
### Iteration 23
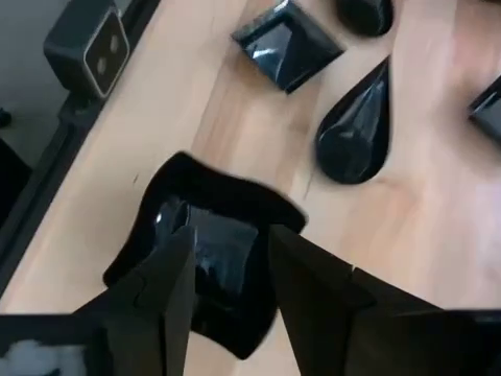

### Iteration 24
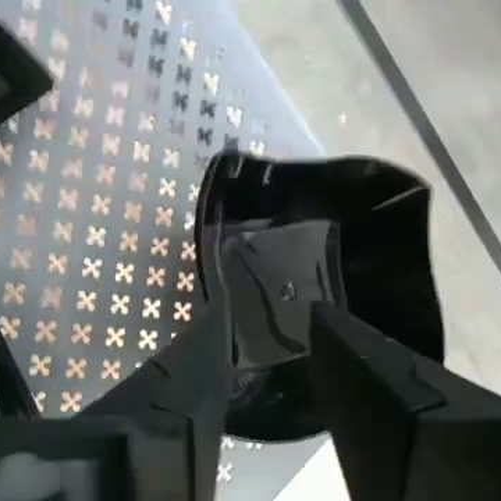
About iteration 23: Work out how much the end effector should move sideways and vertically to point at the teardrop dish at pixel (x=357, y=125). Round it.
Roughly 4 inches right and 1 inch up.

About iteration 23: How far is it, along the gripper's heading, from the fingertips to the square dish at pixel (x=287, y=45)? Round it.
Around 7 inches forward.

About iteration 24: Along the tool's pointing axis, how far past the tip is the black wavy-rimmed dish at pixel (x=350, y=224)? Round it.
About 3 inches.

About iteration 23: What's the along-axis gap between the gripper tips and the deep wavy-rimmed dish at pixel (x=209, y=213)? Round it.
Something like 4 inches.

